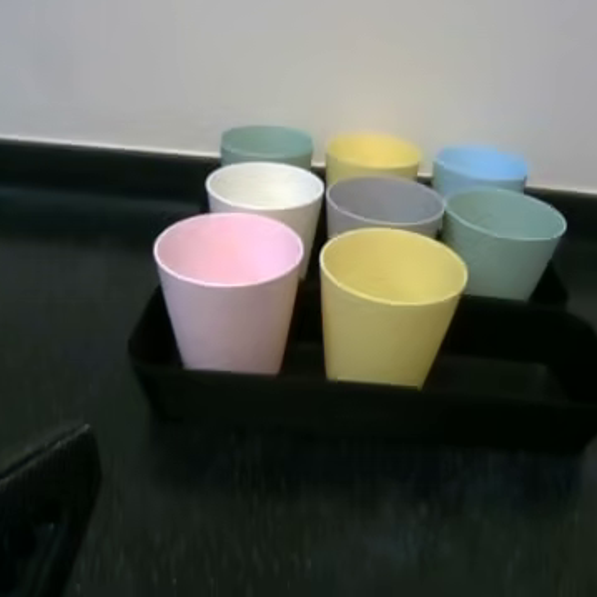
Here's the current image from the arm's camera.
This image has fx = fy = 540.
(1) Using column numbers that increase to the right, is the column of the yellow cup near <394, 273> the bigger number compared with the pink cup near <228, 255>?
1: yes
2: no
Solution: 1
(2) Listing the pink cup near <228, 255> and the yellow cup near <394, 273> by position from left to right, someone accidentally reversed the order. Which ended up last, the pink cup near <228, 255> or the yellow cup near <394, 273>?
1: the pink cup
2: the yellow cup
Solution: 1
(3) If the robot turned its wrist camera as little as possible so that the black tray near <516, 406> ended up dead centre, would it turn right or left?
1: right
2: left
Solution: 1
